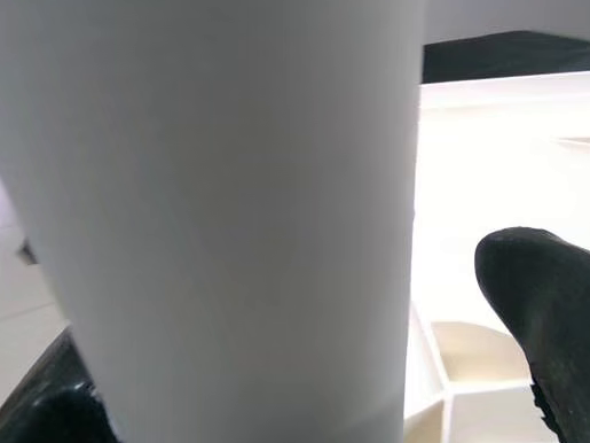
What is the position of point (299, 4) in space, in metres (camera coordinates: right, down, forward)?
(0.000, -0.019, 0.041)

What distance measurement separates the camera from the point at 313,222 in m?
0.051

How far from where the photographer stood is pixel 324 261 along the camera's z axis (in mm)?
56

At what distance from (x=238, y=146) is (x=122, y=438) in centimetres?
4.9

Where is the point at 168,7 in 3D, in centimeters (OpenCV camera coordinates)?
(-1.1, -1.8, 3.8)

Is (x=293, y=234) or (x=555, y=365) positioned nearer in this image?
(x=293, y=234)

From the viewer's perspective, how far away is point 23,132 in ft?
0.143

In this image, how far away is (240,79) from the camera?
0.041m

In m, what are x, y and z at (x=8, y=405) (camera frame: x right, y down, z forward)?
(-0.039, 0.025, 0.066)

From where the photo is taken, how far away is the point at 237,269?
51mm

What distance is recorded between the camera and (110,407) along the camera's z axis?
0.215ft

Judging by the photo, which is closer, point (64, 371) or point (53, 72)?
point (53, 72)

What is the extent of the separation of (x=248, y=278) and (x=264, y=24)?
0.086 ft

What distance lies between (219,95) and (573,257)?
65 mm

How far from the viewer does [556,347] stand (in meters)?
0.073

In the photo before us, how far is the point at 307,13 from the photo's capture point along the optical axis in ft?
0.136

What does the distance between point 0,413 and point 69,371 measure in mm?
14

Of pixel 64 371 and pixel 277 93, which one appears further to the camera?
pixel 64 371

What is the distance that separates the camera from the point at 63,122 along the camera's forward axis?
0.135 ft

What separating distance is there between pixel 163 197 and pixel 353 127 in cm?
2.0
